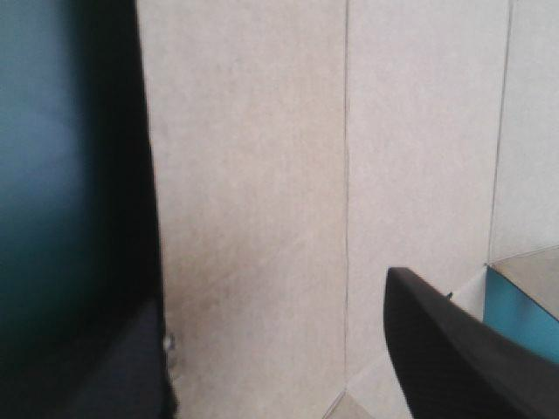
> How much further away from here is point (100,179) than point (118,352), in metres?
0.024 meters.
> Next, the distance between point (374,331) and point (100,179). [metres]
0.154 meters.
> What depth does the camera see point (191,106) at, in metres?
0.117 meters.
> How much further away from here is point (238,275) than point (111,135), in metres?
0.031 meters.
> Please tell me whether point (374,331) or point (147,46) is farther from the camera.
Point (374,331).
